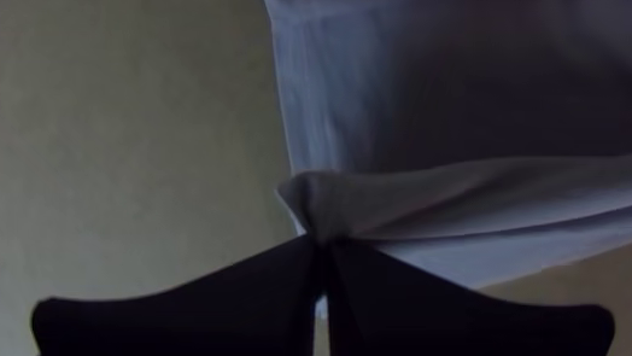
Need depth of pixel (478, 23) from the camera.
I'd say 0.180 meters.
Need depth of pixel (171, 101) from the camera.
I'd say 0.194 meters.
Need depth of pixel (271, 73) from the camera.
I'd say 0.192 meters.
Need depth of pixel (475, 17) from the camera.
I'd say 0.179 meters.
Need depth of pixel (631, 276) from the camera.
I'd say 0.208 meters.
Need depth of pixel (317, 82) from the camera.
I'd say 0.185 meters.
